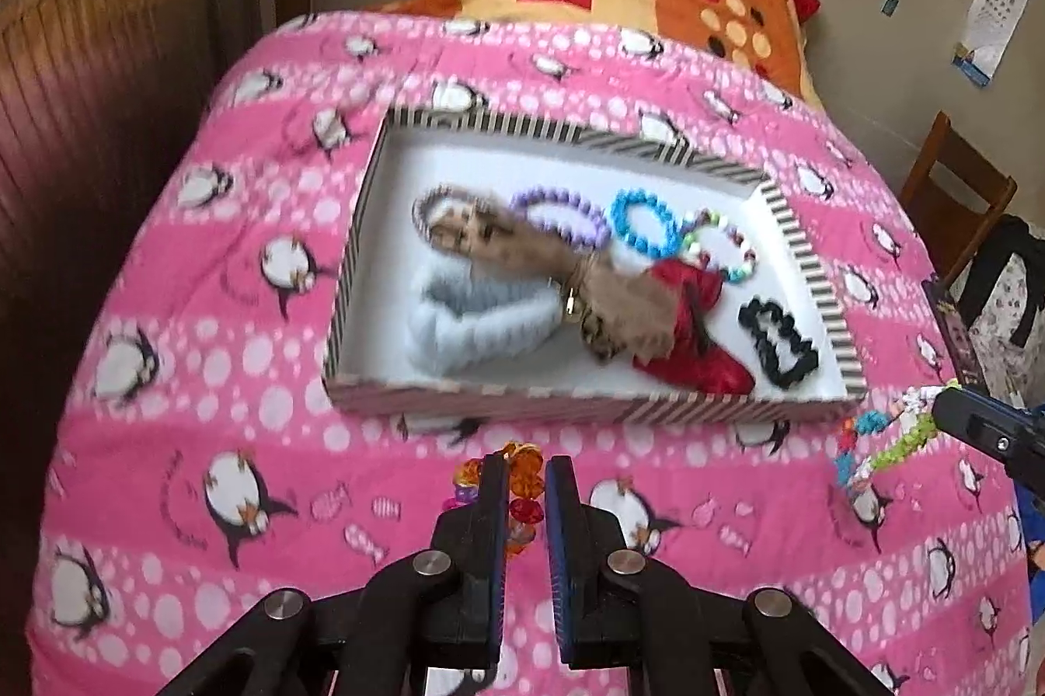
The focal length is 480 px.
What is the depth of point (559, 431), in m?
0.249
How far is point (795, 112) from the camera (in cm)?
48.3
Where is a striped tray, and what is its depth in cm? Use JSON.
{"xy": [388, 384], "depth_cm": 20.4}
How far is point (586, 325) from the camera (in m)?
0.253
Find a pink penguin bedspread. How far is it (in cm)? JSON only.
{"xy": [207, 479], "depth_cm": 19.7}
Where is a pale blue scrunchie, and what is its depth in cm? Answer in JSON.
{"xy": [461, 321], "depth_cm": 21.6}
